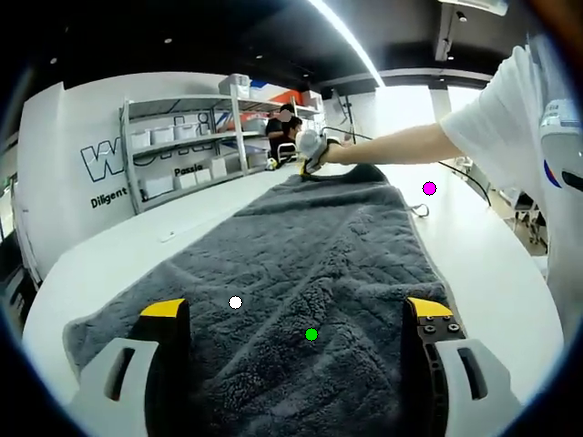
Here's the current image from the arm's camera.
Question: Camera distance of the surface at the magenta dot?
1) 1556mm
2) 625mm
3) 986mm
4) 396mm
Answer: 4) 396mm

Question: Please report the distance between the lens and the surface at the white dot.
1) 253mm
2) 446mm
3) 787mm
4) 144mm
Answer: 4) 144mm

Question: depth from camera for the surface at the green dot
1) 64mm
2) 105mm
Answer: 2) 105mm

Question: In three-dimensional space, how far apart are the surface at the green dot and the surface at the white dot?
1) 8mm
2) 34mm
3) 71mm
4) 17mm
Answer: 3) 71mm

